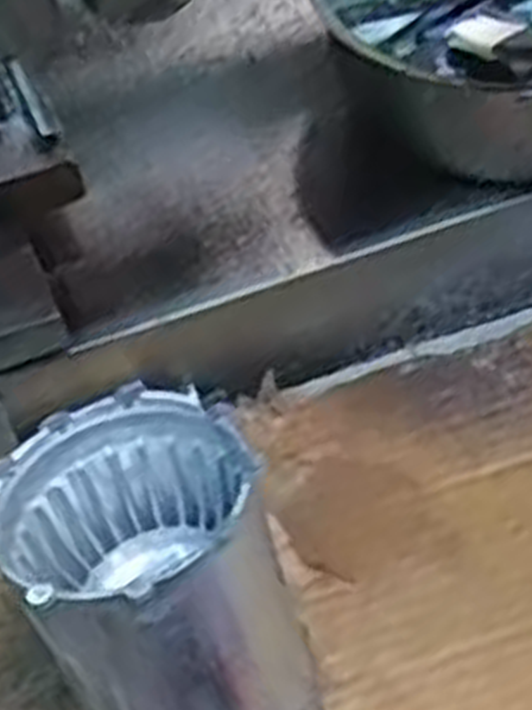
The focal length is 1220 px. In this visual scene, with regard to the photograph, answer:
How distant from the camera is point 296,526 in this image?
1.746ft

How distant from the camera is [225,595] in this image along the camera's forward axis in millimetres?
431

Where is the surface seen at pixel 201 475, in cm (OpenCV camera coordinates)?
(-2.4, 4.6, 45.8)

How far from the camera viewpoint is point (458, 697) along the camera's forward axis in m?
0.470

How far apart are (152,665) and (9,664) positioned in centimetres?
11.7

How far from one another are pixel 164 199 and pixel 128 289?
0.056m

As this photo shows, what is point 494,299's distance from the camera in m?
0.627

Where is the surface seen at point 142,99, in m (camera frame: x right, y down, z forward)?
(-0.066, -0.136, 0.659)

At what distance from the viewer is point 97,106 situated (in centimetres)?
66.0

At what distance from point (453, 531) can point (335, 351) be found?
13.4 centimetres

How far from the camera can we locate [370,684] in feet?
1.566

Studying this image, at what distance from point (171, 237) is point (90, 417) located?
16.9 cm

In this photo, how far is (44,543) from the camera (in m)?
0.443

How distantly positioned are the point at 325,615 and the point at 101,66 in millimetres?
336

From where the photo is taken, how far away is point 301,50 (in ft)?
2.140

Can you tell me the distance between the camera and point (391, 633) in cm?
49.5

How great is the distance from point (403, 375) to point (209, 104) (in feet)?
0.591

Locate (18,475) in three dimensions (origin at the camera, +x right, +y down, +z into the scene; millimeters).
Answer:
(-89, 44, 437)
